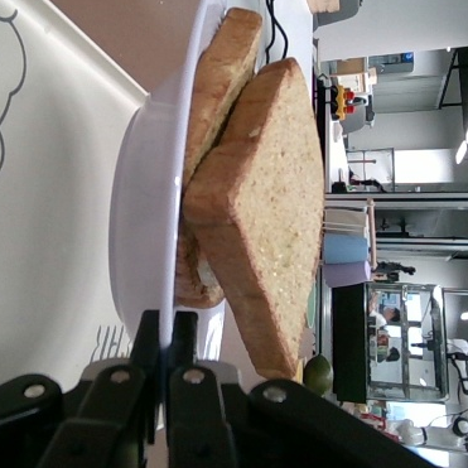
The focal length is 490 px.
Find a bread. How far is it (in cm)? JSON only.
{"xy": [255, 192], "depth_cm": 18.8}
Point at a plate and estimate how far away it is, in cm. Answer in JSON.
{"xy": [146, 194], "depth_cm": 16.5}
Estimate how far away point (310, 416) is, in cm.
10.2
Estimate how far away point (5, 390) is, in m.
0.111
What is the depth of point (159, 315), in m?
0.153
